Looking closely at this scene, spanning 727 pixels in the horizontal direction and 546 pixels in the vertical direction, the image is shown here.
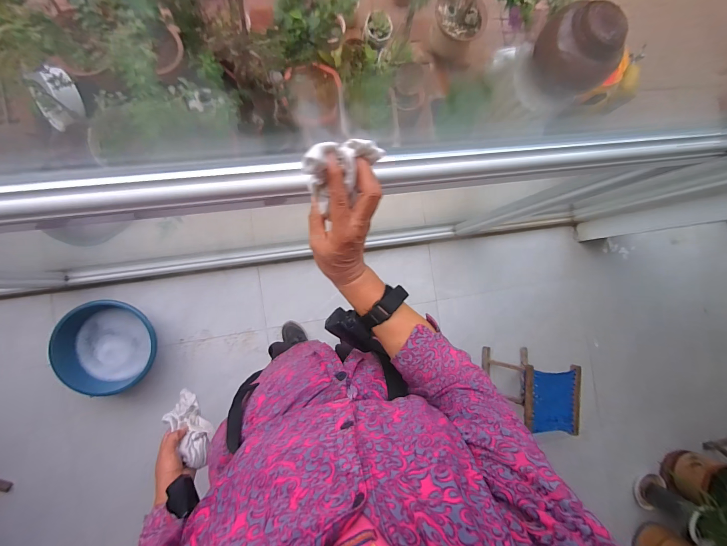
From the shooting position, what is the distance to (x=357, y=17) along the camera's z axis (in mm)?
1764

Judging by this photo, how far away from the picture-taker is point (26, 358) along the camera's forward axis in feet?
4.329

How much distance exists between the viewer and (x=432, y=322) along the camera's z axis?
0.424 meters

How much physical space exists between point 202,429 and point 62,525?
1490 millimetres

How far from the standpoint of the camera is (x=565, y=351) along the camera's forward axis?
5.599 feet

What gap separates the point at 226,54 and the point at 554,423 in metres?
2.247

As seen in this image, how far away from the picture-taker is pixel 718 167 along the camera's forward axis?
0.998m

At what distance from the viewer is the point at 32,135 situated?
1430 millimetres

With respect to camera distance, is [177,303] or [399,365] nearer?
[399,365]

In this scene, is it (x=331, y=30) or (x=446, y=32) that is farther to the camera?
(x=446, y=32)

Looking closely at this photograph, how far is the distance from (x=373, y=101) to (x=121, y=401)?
1.781 metres

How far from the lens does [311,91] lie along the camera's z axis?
1638mm

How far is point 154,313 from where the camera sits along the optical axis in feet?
4.548

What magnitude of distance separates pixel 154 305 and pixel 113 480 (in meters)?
0.867

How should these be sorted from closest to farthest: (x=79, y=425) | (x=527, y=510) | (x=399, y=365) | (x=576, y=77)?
(x=527, y=510)
(x=399, y=365)
(x=576, y=77)
(x=79, y=425)

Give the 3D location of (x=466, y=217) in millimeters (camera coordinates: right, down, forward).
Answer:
(491, -264, 1485)

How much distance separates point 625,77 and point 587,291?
1080 millimetres

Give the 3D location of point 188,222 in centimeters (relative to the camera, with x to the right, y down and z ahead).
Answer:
(-74.6, -21.4, 132.8)

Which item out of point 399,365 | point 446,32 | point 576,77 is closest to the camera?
point 399,365

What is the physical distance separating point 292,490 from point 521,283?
1.630 metres

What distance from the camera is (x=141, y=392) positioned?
149.7 cm

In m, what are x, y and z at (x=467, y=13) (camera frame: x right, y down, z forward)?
(0.532, -1.322, 1.587)
